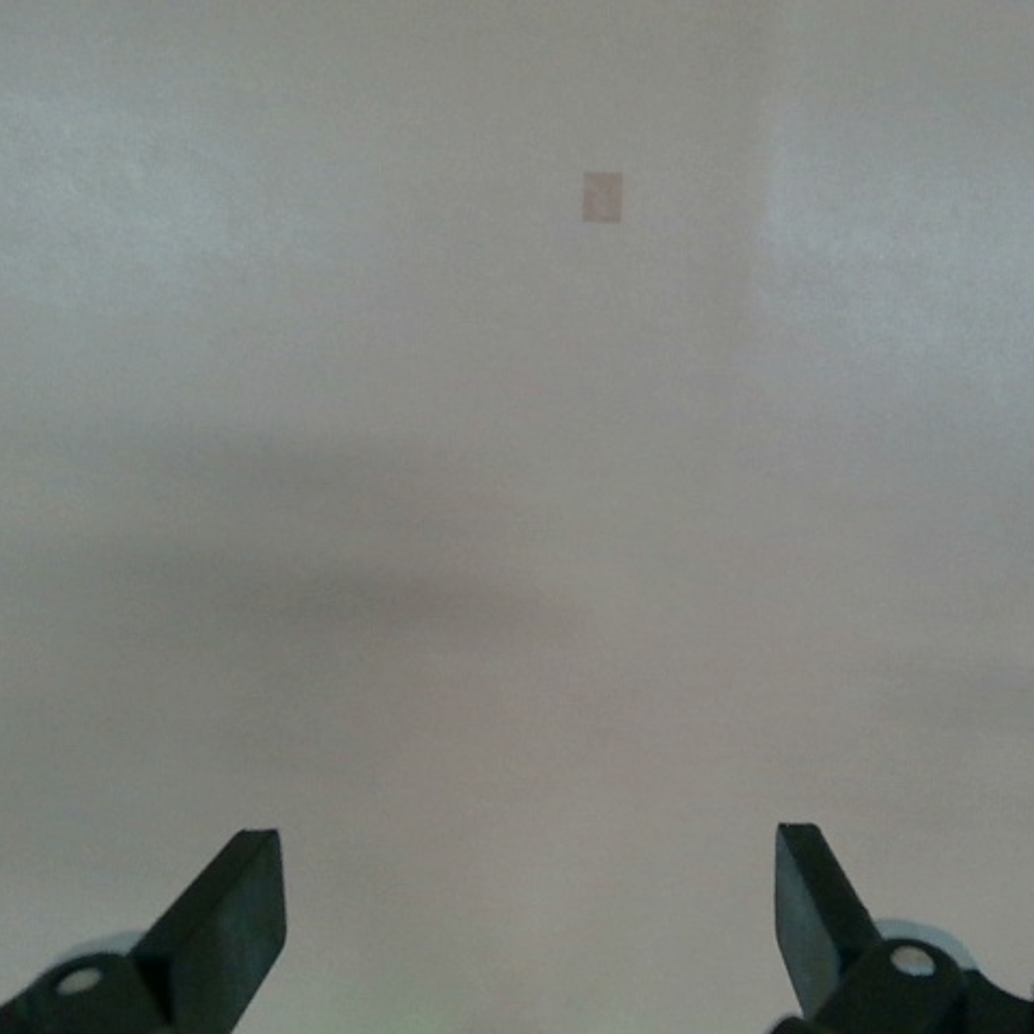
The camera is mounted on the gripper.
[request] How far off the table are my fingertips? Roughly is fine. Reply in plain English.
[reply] The drop is 0.40 metres.
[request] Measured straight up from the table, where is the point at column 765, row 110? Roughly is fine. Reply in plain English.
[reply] It's 0.00 metres up.
